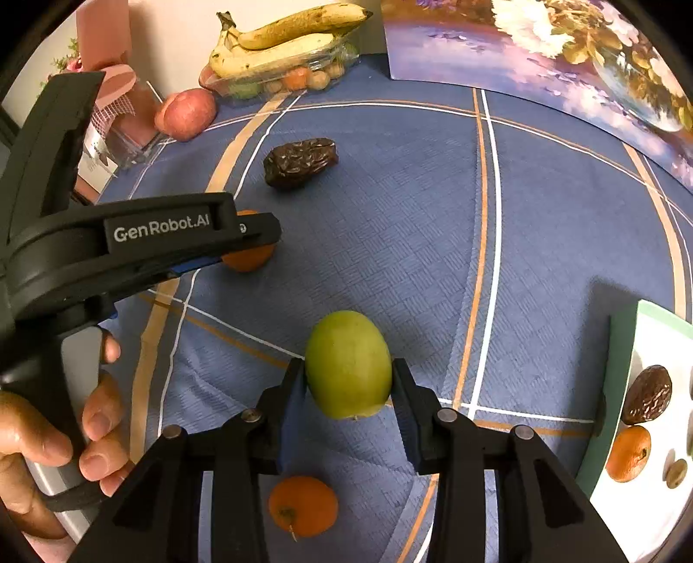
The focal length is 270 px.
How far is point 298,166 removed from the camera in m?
0.163

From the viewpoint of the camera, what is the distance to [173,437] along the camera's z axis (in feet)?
0.191

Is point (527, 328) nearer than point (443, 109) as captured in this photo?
Yes

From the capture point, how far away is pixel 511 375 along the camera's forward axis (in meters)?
0.113

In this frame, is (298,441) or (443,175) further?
(443,175)

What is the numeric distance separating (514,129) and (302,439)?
0.905 feet

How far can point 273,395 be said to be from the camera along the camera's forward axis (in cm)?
8.6

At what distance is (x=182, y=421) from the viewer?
145mm

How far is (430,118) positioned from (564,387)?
0.717 ft

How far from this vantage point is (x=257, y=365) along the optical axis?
146 mm

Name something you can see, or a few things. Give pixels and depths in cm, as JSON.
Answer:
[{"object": "green fruit", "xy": [349, 364], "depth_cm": 9.9}]

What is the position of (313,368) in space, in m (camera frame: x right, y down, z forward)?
(-0.013, 0.029, 0.104)

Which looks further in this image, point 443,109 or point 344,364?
point 443,109

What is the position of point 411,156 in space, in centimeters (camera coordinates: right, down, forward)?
(4.7, -10.0, 16.6)

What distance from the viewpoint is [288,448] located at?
71 mm

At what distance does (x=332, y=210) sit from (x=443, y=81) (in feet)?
0.665

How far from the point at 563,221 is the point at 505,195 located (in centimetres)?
4.6

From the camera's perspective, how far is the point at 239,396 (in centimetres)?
14.2
